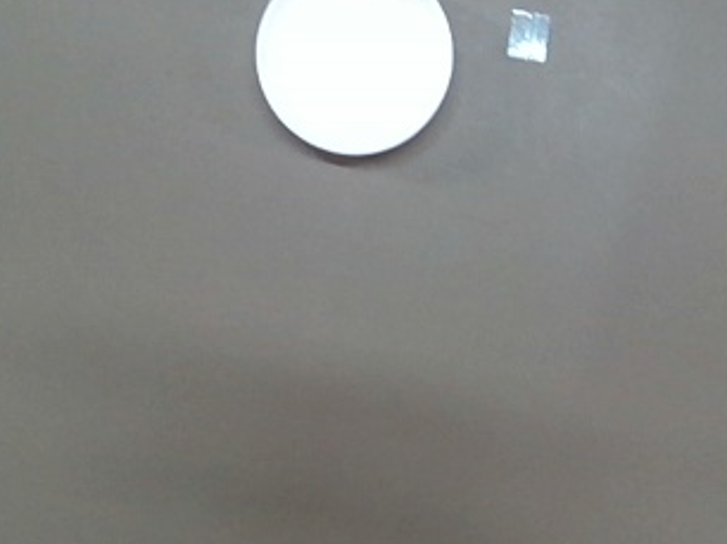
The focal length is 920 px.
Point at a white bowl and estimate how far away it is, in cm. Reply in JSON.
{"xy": [355, 34], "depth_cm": 60.1}
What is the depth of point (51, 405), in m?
0.627
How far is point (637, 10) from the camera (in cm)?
60.1
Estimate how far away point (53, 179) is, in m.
0.611
